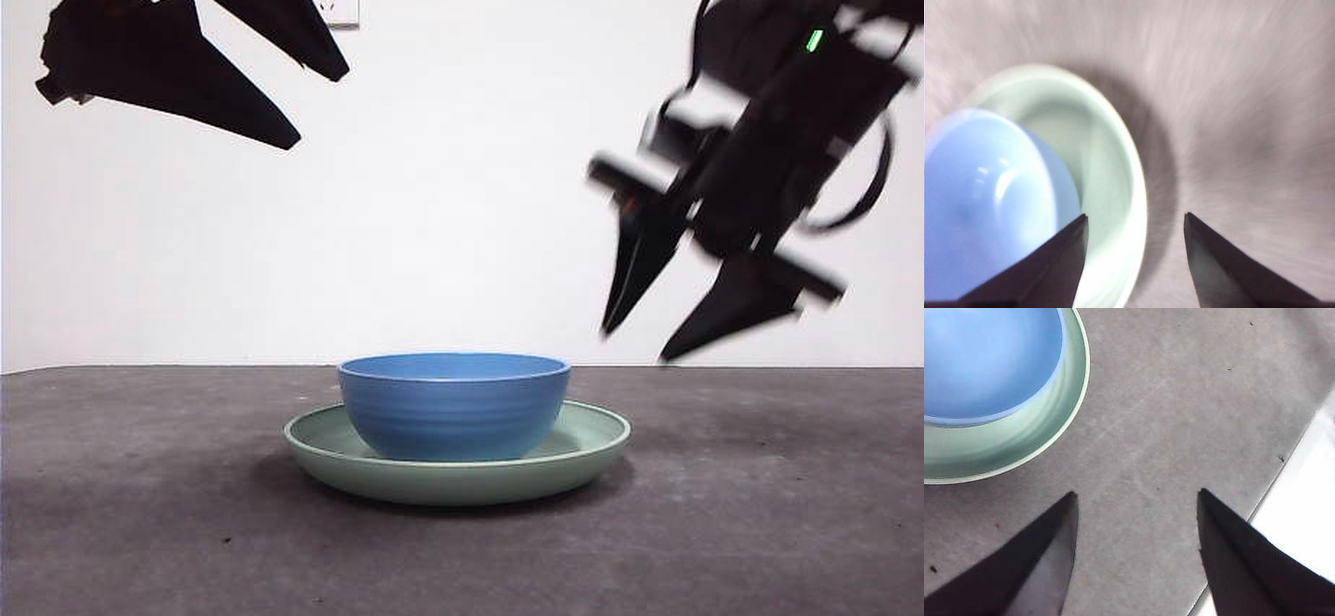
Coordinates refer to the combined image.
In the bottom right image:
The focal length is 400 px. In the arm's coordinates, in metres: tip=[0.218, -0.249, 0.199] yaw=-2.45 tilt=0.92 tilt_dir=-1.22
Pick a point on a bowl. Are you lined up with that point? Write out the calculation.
Bowl: pixel (949, 329)
Spot straight below the gripper: (1033, 567)
Offset right in the picture ≈ -0.084 m
Offset up in the picture ≈ 0.155 m
Picture right, in the arm's axes = (cos(yaw), sin(yaw)) = (cos(-2.45), sin(-2.45)) = (-0.770, -0.638)
Picture up, in the arm's axes = (-sin(yaw), cos(yaw)) = (0.638, -0.770)
Move = offset right × picture right + offset up × picture up = -0.084 × (-0.770, -0.638) + 0.155 × (0.638, -0.770) = (0.164, -0.066) m
Goal = tip + move = (0.218, -0.249) + (0.164, -0.066) = (0.382, -0.315) m
Length of the move = √(0.164² + (-0.066)²) = 0.177 m
Lined up (within 0.02 m)? 0.177 ≥ 0.02, so no
